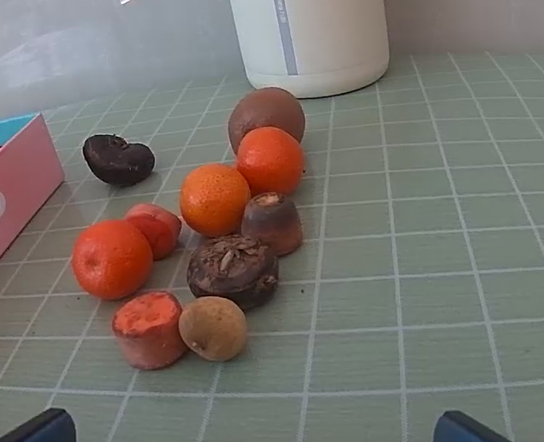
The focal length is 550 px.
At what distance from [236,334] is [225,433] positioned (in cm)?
3.9

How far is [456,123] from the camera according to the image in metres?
0.36

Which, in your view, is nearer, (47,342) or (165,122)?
(47,342)

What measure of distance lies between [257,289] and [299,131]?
0.14 metres

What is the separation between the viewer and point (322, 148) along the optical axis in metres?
0.36

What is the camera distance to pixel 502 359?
0.19 metres

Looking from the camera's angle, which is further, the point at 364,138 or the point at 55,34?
the point at 55,34

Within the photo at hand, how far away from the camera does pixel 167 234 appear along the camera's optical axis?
0.911ft

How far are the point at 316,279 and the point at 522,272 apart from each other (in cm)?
9.5

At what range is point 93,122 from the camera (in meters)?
0.50

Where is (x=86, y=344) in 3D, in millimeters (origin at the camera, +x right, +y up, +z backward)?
(-86, -56, -241)

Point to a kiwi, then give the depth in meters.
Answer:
[266,119], 0.328 meters

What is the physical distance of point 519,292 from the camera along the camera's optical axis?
22.0cm

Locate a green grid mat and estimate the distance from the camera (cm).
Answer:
(530,264), 23.4 cm

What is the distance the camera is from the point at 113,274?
24.9 centimetres

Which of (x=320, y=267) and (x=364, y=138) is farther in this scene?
(x=364, y=138)

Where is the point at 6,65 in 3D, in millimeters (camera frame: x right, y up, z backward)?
(-316, 195, -596)

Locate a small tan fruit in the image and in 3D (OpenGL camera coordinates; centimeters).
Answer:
(212,328), at (-2.3, -4.1, -20.7)

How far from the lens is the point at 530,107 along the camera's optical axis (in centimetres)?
37.0

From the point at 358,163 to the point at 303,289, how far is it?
119 mm
